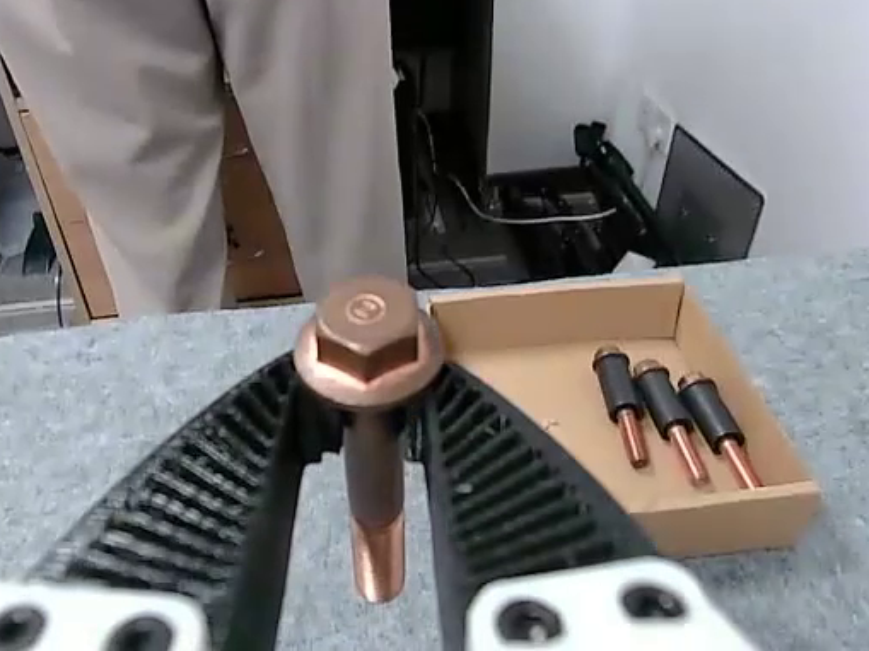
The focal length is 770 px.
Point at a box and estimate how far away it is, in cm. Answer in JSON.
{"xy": [531, 339], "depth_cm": 46.7}
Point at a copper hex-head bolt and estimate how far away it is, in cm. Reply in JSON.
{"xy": [367, 352], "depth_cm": 11.0}
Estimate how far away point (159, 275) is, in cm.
88.4
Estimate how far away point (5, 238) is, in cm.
170.8
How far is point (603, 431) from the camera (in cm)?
42.0
